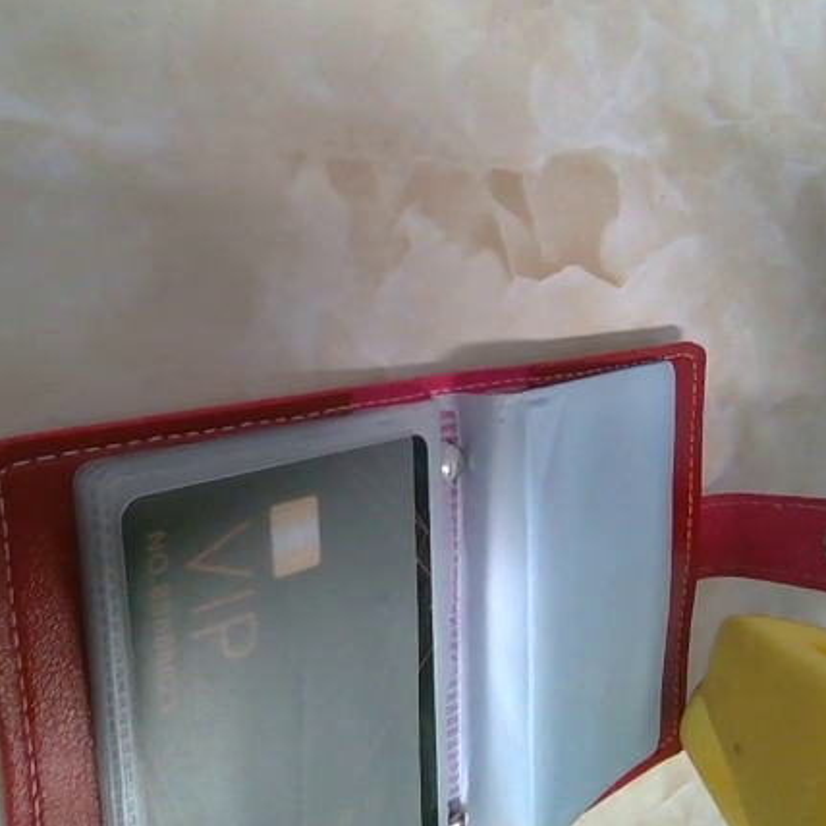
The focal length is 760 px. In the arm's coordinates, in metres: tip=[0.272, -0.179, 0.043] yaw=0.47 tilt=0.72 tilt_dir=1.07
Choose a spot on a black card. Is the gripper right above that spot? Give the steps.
Black card: at (280, 585)
Going straight down, the gripper lands at: (257, 603)
Error right in the image ≈ 0.004 m
Error up in the image ≈ 0.001 m
Image right, in the arm's axes = (cos(yaw), sin(yaw)) = (cos(0.47), sin(0.47)) = (0.892, 0.453)
Image up, in the arm's axes = (-sin(yaw), cos(yaw)) = (-0.453, 0.892)
Move = error right * image right + error up * image up = 0.004 * (0.892, 0.453) + 0.001 * (-0.453, 0.892) = (0.003, 0.003) m
Target = tip + move = (0.272, -0.179) + (0.003, 0.003) = (0.275, -0.176) m
Distance to move = sqrt(0.003^2 + 0.003^2) = 0.004 m
Lined up (within 0.02 m)? 0.004 < 0.02, so yes
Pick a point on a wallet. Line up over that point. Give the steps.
Wallet: at (390, 605)
Going straight down, the gripper lands at: (257, 603)
Error right in the image ≈ 0.026 m
Error up in the image ≈ -0.006 m
Image right, in the arm's axes = (cos(yaw), sin(yaw)) = (cos(0.47), sin(0.47)) = (0.892, 0.453)
Image up, in the arm's axes = (-sin(yaw), cos(yaw)) = (-0.453, 0.892)
Move = error right * image right + error up * image up = 0.026 * (0.892, 0.453) + (-0.006) * (-0.453, 0.892) = (0.026, 0.006) m
Target = tip + move = (0.272, -0.179) + (0.026, 0.006) = (0.298, -0.173) m
Distance to move = sqrt(0.026^2 + 0.006^2) = 0.027 m
Lined up before moving (within 0.02 m)? 0.027 >= 0.02, so no
